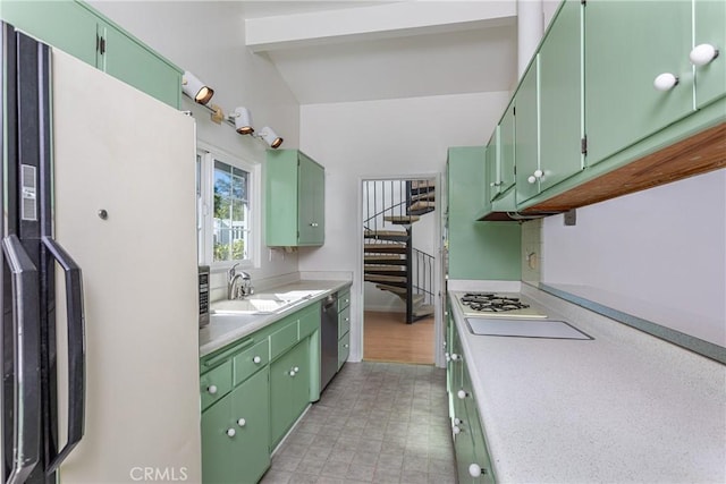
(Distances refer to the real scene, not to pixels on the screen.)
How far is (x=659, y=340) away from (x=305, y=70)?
336 cm

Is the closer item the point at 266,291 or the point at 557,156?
the point at 557,156

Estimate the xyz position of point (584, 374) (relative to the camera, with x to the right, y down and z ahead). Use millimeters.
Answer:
(673, 403, 1047)

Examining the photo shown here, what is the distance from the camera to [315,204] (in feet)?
11.8

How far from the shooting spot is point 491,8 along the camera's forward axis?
2.43 metres

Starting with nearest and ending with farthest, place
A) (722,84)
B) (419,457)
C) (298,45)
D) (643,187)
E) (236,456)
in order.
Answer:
(722,84) → (643,187) → (236,456) → (419,457) → (298,45)

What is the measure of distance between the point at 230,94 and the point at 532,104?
2070mm

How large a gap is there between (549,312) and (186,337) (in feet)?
6.25

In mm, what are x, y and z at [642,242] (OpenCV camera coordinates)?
(1067, 0, 1315)

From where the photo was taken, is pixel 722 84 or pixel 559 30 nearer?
pixel 722 84

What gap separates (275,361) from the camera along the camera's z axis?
206cm

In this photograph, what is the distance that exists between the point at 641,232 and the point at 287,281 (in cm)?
296

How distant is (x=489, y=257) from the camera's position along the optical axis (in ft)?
9.67

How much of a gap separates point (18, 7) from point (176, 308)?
3.02 ft

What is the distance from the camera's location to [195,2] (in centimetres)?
214

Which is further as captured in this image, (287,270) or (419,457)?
(287,270)

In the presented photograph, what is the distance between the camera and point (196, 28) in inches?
85.0

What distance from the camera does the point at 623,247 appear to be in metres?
1.45

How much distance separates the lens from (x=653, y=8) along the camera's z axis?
670mm

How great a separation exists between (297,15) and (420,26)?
96 centimetres

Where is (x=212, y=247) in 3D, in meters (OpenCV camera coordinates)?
(-1.05, 0.04, 2.40)

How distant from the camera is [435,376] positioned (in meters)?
3.42

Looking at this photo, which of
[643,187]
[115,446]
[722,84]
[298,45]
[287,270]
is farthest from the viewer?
[287,270]
